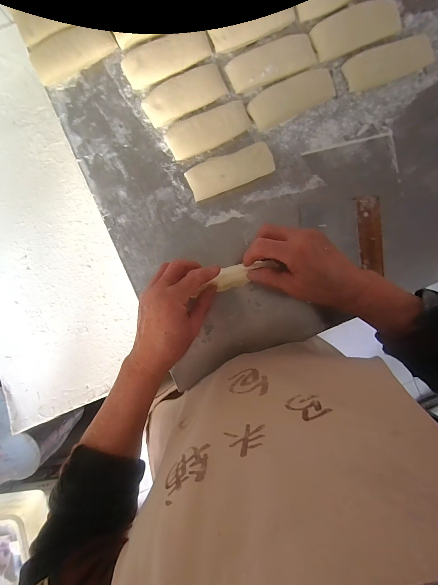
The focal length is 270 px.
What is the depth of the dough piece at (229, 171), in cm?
39.8
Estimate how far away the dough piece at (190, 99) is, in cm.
39.5
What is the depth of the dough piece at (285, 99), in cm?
39.7
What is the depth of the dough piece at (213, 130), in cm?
39.6
